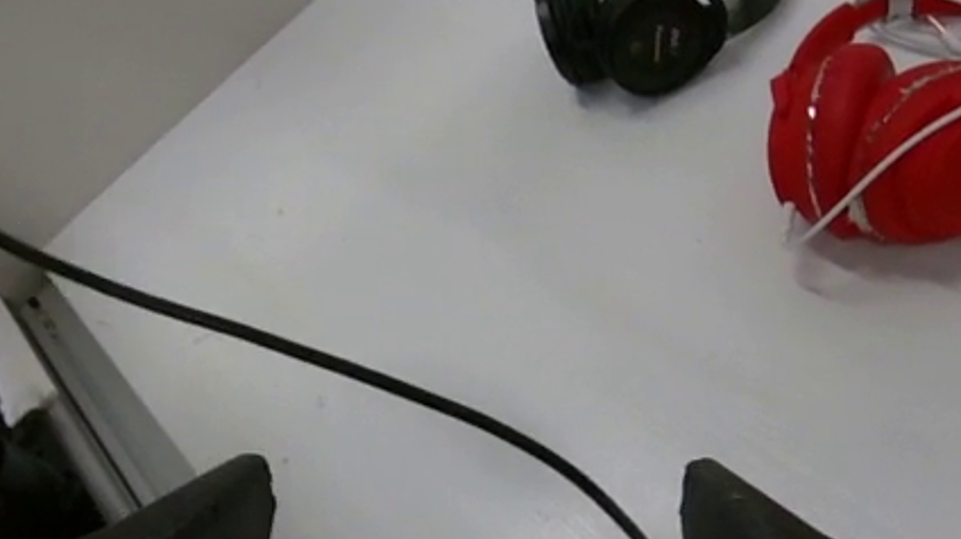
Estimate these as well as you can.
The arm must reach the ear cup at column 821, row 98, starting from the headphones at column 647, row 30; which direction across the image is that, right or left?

right

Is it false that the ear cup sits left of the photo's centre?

yes

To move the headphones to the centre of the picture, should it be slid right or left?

left

